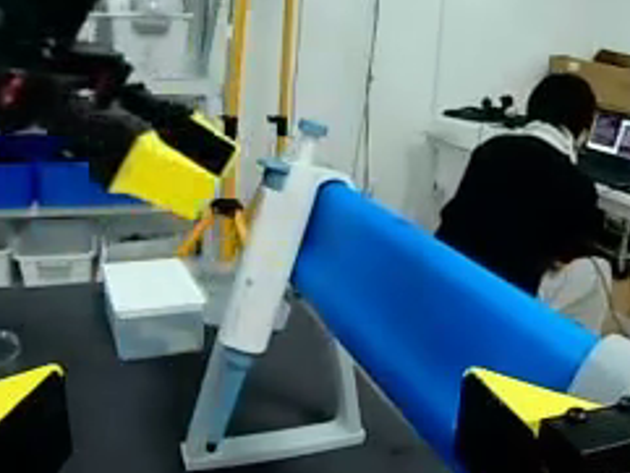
Question: The pipette or the white box, which one's closer?
Answer: pipette

Question: 21 cm of clearance, enough for the white box? (Y/N)
Answer: Y

Question: How far off is the white box located at (x=155, y=307) from the pipette located at (x=252, y=273) (centimetres)? Just the number.
Answer: 29.5

